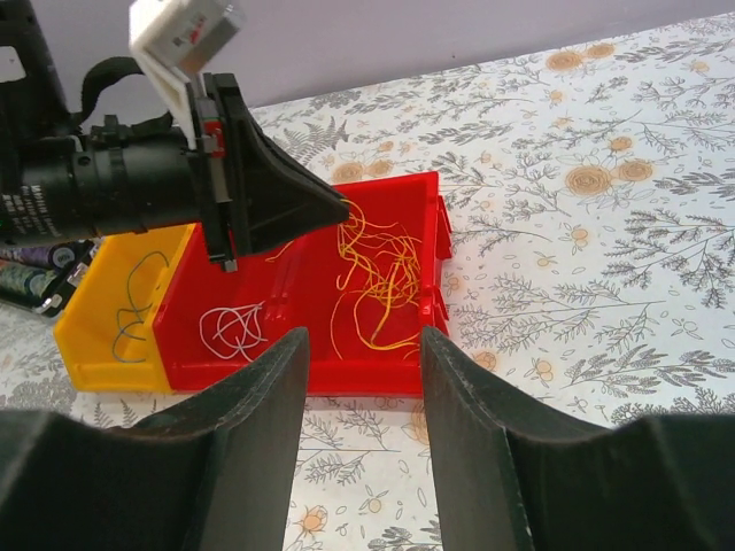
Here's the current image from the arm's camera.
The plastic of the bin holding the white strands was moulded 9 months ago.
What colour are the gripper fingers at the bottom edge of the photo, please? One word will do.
Black
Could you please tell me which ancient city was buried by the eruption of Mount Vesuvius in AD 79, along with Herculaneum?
Pompeii
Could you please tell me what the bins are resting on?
A surface with a floral and leaf pattern
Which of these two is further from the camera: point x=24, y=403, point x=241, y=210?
Point x=24, y=403
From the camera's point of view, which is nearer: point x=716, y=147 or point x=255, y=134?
Point x=255, y=134
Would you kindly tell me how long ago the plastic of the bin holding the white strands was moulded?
9 months ago
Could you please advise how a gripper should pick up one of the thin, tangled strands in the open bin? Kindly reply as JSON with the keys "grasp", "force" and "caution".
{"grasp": "pinch one strand near a free end or a raised loop", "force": "gentle", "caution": "lift slowly so that tangled strands can come apart"}
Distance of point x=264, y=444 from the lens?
88 millimeters
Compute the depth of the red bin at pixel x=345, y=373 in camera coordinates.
342 millimeters
